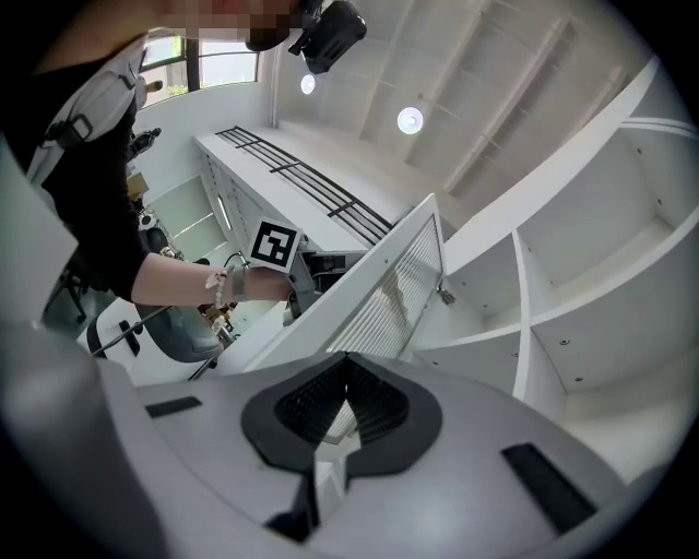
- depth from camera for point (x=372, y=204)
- Approximately 117.4 inches
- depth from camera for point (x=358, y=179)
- Approximately 128.2 inches
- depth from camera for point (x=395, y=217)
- Approximately 119.6 inches
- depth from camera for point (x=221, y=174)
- Approximately 108.4 inches
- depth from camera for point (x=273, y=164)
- Approximately 106.1 inches
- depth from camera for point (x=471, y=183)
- Approximately 119.2 inches
